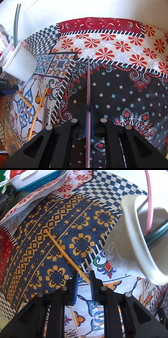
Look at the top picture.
> Which is closer to the camera if you compare point (120, 50) and point (64, 118)?
That's point (64, 118).
> Is point (96, 48) further back in the scene than the purple stick seen at (88, 83)? Return a boolean.
True
> What is the direct line distance between point (51, 71) and the purple stick seen at (88, 83)?
Roughly 4.0 inches.
> how far between point (64, 118) and point (70, 27)
Estimated: 9.7 inches.
> the camera and point (70, 27) less than 20 inches apart? Return a boolean.
True
> If I'm looking through this camera, how far away is point (51, 71)?
I'd estimate 7.1 inches.
